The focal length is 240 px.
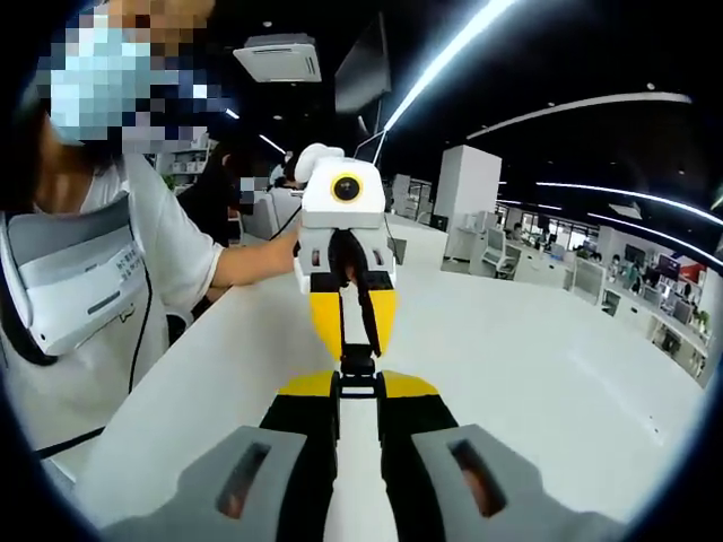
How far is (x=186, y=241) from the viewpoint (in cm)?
29.9

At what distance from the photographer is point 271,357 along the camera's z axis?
22.6 cm

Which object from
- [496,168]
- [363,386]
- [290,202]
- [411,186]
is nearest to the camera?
[363,386]

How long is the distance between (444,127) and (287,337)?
505.0cm

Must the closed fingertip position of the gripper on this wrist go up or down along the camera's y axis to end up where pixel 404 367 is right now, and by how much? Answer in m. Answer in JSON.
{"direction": "down", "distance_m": 0.051}

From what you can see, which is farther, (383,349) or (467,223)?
(467,223)

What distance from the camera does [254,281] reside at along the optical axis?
0.391 m

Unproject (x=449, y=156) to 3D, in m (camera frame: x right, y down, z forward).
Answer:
(1.947, -2.536, 4.560)

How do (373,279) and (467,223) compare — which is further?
(467,223)

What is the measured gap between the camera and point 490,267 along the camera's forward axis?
3182 millimetres

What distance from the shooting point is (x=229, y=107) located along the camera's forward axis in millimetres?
3443

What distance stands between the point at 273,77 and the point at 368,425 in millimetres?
3731

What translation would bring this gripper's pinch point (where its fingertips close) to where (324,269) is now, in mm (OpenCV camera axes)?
(-39, -57, 53)

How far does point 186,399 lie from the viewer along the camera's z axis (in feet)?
0.457

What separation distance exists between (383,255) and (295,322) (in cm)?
16.8

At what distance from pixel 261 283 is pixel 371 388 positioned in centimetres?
34.5

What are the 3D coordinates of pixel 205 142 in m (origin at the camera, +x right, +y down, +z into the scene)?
(-3.453, -2.851, 3.869)

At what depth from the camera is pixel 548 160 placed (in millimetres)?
3402

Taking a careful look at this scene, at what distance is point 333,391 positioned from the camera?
88mm

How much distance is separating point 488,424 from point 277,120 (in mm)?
5932

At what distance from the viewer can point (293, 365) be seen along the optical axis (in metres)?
0.222

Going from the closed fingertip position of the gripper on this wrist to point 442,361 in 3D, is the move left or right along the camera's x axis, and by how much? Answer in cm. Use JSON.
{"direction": "right", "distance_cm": 8.7}

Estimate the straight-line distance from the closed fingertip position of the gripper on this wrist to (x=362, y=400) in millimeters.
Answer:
88

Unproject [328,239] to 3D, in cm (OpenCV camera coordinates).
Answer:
(-2.9, -2.8, 21.0)

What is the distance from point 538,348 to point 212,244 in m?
0.587

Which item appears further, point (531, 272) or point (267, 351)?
point (531, 272)

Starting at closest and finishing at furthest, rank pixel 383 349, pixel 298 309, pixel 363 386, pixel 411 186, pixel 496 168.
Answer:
1. pixel 363 386
2. pixel 383 349
3. pixel 298 309
4. pixel 496 168
5. pixel 411 186
